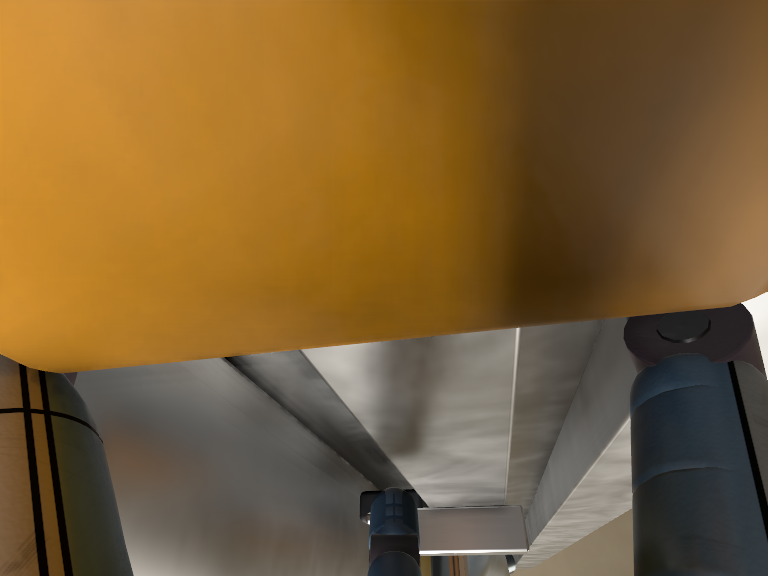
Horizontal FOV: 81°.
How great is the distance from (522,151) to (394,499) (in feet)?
0.540

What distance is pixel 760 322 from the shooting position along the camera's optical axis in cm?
11.0

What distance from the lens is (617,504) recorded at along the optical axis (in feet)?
1.145

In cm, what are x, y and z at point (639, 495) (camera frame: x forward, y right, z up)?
(5.8, 3.3, -2.7)

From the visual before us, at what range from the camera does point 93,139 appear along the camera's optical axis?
28 mm

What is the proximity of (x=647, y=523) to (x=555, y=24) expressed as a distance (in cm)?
5.7

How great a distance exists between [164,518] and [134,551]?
1.6 cm

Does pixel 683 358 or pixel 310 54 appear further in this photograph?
pixel 683 358

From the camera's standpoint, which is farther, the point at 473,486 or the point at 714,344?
the point at 473,486

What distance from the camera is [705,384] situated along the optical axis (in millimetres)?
61

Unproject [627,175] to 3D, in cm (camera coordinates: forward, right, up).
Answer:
(3.0, 1.7, 0.8)

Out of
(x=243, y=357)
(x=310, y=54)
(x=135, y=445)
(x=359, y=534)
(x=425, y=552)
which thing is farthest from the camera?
(x=359, y=534)

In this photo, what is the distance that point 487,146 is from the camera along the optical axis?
2.8 centimetres

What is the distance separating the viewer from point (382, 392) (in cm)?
12.1

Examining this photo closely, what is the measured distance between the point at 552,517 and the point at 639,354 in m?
0.414

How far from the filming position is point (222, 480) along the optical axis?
0.650 feet

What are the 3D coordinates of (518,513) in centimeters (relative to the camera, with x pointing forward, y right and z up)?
(27.9, 8.4, -14.0)

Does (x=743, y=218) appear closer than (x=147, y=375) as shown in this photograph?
Yes

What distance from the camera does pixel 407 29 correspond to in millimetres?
22

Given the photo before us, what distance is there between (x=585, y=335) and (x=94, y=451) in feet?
0.629

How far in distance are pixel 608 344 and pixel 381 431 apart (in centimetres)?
10.3

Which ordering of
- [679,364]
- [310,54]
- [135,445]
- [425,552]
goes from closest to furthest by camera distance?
[310,54] < [679,364] < [135,445] < [425,552]

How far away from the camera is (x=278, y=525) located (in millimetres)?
245
